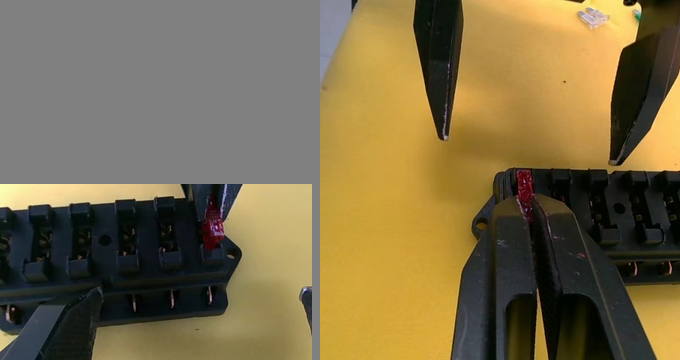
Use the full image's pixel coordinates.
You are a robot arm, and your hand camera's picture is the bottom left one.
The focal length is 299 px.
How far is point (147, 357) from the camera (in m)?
0.119
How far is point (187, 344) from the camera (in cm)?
12.2
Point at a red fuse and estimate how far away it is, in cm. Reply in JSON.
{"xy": [210, 230], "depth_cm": 10.3}
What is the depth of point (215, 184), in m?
0.098
